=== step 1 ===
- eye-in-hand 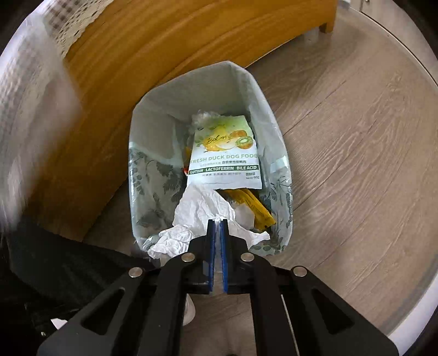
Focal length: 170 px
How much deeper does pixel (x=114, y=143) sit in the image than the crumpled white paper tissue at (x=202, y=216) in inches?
about 5.1 inches
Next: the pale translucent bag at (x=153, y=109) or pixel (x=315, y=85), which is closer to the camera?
the pale translucent bag at (x=153, y=109)
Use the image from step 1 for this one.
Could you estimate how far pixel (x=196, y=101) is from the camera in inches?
about 10.4 inches
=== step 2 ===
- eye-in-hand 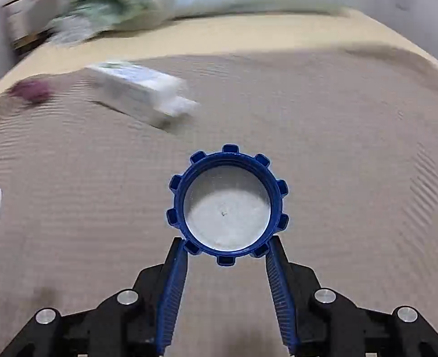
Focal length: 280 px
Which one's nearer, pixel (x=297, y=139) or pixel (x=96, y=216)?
pixel (x=96, y=216)
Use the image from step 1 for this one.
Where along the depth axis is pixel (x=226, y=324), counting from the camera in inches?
about 12.8 inches
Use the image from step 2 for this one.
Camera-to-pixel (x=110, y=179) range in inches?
about 14.7 inches
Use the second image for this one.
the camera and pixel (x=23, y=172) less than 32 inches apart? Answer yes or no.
yes
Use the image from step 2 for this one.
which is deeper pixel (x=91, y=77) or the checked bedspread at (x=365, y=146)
pixel (x=91, y=77)
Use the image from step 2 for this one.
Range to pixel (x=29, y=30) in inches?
about 54.2 inches
